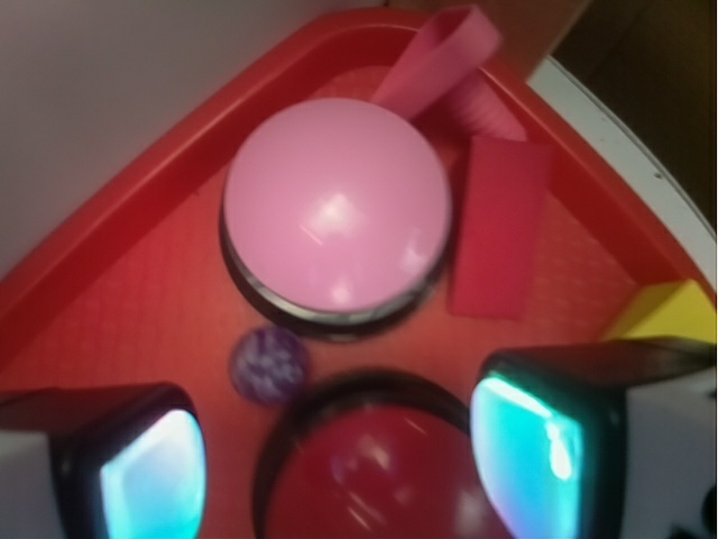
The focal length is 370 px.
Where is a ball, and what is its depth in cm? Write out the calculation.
Location: (269, 365)
Edges: (229, 365), (309, 365)
Span in pixels = 309 - 229 = 80 px
Physical span ≈ 2.7 cm
Distance = focal length · physical span / span in pixels = 370 · 2.7 / 80 = 12.5 cm
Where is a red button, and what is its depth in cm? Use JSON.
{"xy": [370, 472], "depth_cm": 10.6}
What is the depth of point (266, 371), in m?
0.12
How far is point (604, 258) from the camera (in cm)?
15.1
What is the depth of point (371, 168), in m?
0.11
